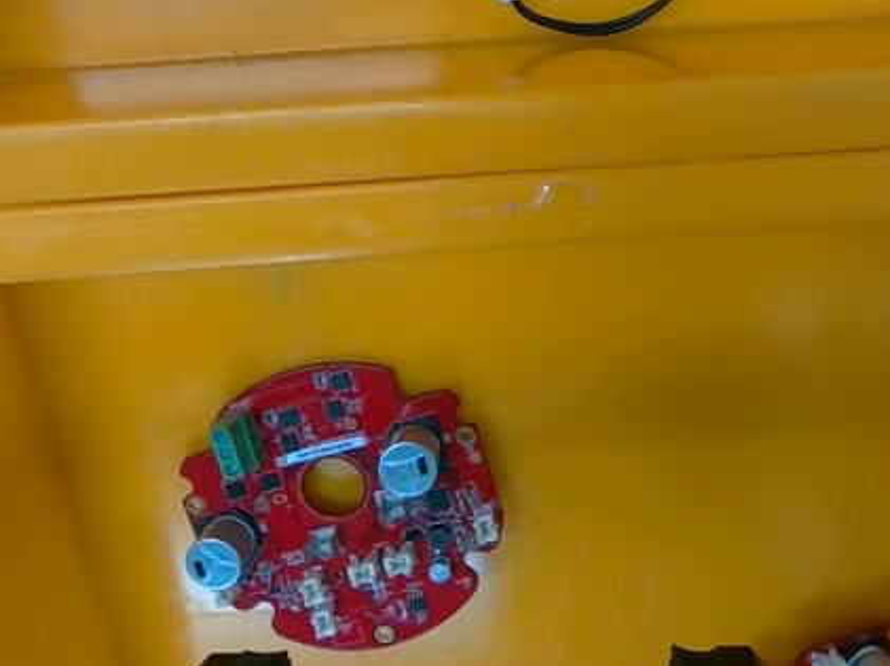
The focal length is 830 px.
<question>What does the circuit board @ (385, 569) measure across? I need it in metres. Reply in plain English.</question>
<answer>Close to 0.074 metres.</answer>
